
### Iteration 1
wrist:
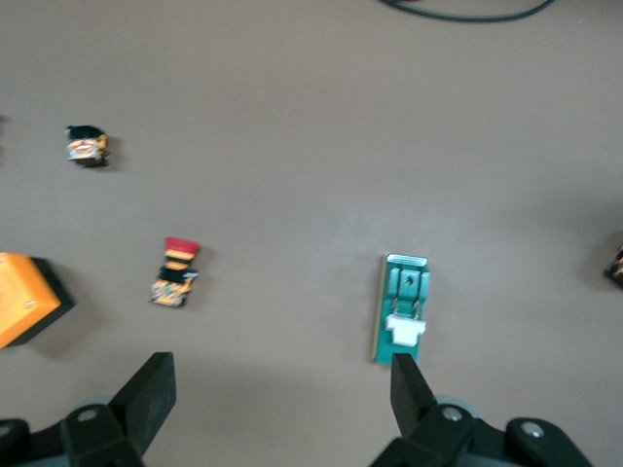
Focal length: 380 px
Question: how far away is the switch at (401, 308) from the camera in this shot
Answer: 15.8 inches.


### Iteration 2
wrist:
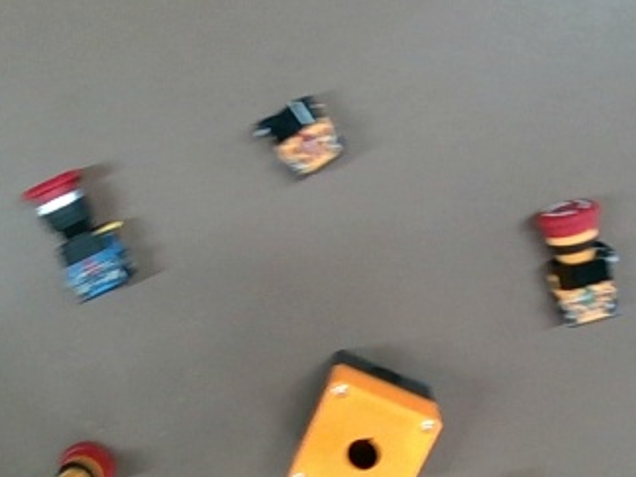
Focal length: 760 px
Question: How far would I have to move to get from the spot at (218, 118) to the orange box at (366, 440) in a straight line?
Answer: 8.8 inches.

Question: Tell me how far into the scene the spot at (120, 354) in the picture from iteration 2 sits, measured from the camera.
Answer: 20.7 inches.

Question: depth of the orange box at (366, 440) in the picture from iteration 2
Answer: 18.4 inches.

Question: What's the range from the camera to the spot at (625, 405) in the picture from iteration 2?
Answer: 20.0 inches.

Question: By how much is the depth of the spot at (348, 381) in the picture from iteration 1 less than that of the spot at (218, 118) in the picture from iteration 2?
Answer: 2.9 inches.

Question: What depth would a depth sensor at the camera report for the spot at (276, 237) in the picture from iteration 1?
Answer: 17.6 inches.

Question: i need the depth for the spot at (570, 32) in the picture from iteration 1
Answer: 19.0 inches.

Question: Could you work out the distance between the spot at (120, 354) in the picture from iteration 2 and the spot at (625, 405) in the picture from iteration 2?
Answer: 13.8 inches.

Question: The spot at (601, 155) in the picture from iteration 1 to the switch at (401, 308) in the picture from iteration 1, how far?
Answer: 12.5 inches.

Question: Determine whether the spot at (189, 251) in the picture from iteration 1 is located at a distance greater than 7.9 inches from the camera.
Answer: Yes.

